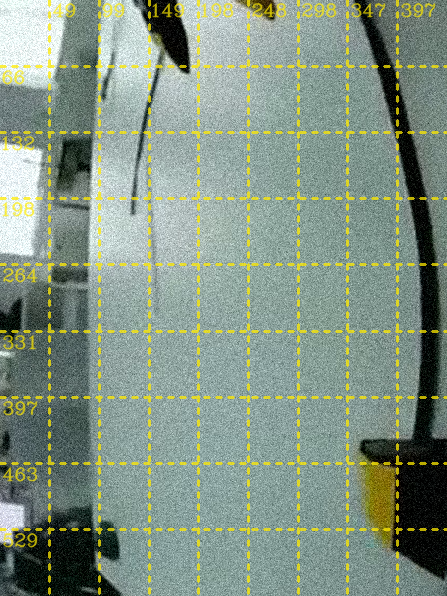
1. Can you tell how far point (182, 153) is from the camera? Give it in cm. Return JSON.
{"result_cm": 53.8}
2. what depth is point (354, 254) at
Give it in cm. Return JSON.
{"result_cm": 24.6}
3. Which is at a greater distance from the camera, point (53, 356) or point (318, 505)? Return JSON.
{"result": "point (53, 356)"}
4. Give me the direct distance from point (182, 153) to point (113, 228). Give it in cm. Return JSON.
{"result_cm": 43.8}
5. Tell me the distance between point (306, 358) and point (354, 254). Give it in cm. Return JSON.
{"result_cm": 7.8}
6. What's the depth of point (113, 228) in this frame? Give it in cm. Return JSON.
{"result_cm": 93.2}
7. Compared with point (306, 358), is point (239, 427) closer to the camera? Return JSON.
{"result": false}
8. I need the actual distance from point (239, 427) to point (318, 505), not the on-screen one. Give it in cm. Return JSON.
{"result_cm": 11.8}
